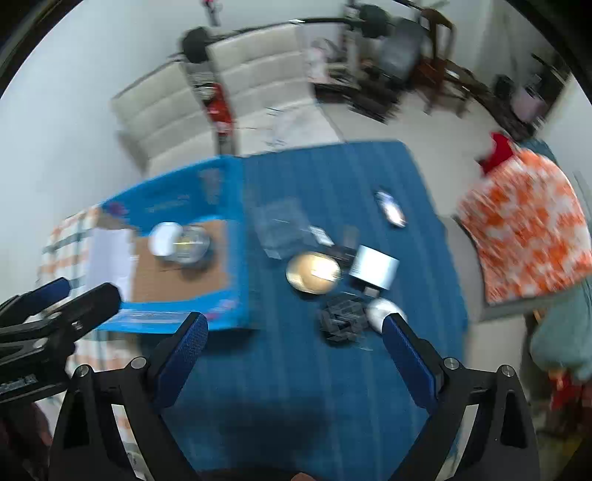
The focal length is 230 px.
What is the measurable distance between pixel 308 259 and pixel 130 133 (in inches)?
41.85

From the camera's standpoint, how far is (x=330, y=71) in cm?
155.8

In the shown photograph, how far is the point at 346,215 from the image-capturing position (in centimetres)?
38.2

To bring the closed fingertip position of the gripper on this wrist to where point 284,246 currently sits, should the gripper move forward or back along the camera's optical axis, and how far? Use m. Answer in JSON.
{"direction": "forward", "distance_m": 0.223}

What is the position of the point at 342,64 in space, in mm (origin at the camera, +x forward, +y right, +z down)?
(1448, 423, -1612)

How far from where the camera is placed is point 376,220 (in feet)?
1.224

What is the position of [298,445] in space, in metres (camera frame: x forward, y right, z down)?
(0.269, 0.007, 0.313)

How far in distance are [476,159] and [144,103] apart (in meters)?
2.105

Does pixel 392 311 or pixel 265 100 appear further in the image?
pixel 265 100

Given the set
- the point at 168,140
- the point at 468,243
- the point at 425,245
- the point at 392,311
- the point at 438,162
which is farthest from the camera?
the point at 438,162

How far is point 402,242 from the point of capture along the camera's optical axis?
1.167 feet

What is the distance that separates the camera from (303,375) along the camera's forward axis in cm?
31.0

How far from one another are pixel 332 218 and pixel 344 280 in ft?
0.353

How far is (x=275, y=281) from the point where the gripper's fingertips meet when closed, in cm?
23.3

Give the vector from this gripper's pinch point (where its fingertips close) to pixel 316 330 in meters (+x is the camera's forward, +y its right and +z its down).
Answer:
(0.201, 0.034, 0.083)

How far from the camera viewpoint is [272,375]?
0.314 meters

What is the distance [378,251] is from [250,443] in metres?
0.393

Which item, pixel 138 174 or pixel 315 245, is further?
pixel 138 174

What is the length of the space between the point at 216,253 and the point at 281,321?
0.160 m

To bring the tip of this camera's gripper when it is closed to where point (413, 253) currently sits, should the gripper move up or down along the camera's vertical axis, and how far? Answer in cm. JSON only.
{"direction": "up", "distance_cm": 3.3}

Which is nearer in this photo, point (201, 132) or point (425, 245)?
point (425, 245)

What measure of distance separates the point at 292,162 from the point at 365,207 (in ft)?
0.550

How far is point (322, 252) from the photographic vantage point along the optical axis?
36.5 cm

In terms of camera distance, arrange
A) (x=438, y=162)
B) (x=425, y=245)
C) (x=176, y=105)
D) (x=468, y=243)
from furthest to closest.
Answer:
(x=438, y=162) > (x=176, y=105) > (x=468, y=243) > (x=425, y=245)

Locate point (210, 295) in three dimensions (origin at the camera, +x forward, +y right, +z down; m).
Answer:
(0.354, -0.136, 0.072)

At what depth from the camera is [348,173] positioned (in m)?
0.406

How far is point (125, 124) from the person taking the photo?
2.342ft
